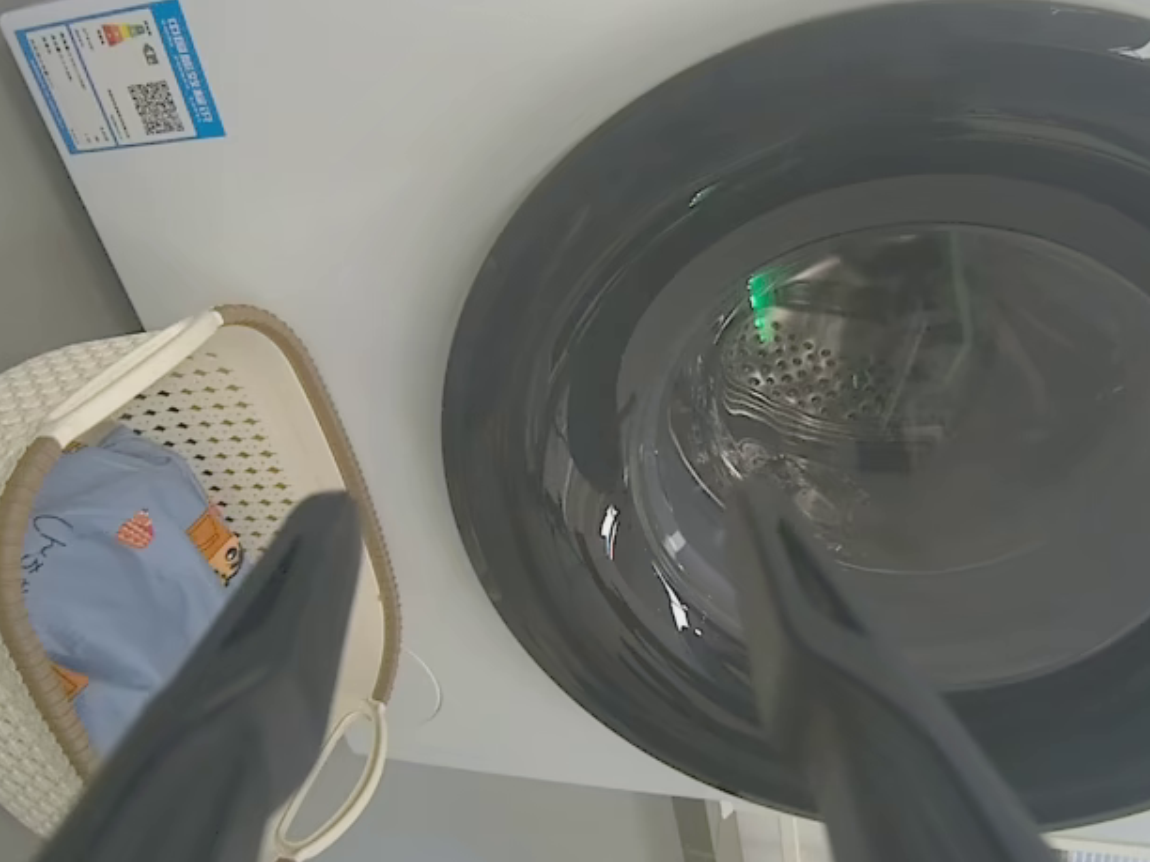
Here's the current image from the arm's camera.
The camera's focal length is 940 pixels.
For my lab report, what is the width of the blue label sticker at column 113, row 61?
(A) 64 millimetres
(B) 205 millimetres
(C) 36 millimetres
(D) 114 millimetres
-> A
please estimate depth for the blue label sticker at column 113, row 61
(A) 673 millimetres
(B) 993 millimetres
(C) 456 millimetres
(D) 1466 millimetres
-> C
